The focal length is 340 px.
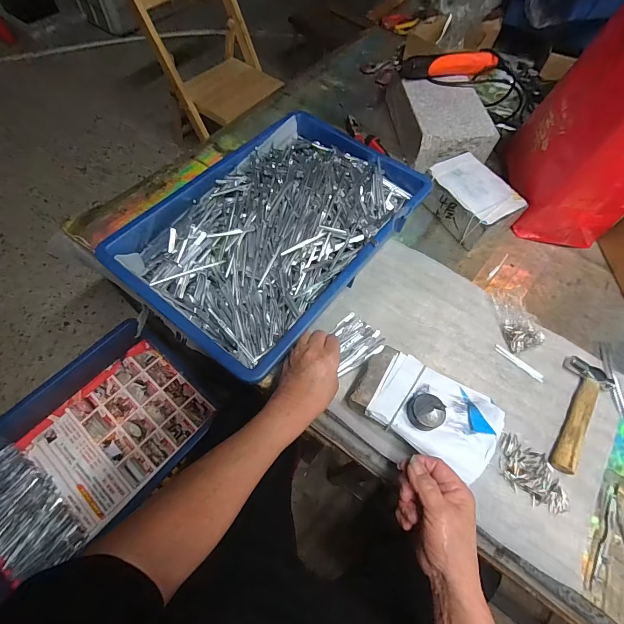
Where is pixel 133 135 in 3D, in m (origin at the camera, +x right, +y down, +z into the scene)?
(-0.688, -0.683, 1.319)

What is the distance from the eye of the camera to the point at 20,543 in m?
0.542

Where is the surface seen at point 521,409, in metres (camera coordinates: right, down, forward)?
(0.276, 0.129, 0.450)

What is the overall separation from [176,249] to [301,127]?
32.5cm

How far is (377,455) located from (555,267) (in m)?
0.430

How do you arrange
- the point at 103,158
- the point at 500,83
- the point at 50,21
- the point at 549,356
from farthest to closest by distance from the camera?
1. the point at 50,21
2. the point at 103,158
3. the point at 500,83
4. the point at 549,356

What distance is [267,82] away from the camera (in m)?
1.143

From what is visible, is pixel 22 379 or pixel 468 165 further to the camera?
pixel 22 379

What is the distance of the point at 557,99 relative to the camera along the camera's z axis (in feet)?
1.598

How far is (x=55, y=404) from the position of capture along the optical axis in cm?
64.0

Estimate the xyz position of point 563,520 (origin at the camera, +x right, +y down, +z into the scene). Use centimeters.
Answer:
(28.9, 23.9, 39.2)

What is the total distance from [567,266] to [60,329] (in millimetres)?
1249

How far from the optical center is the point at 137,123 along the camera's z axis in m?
1.335

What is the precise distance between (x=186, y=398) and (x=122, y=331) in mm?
186

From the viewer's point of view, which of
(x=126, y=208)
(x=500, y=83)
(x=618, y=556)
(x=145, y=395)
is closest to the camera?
(x=618, y=556)

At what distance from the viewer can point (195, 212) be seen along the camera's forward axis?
474 millimetres

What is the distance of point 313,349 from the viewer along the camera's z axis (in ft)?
1.277

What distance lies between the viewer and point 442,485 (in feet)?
1.097

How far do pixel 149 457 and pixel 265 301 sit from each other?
1.318 feet

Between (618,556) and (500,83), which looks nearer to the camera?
(618,556)

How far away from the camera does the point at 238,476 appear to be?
32.2 cm

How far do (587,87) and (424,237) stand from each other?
26.7cm
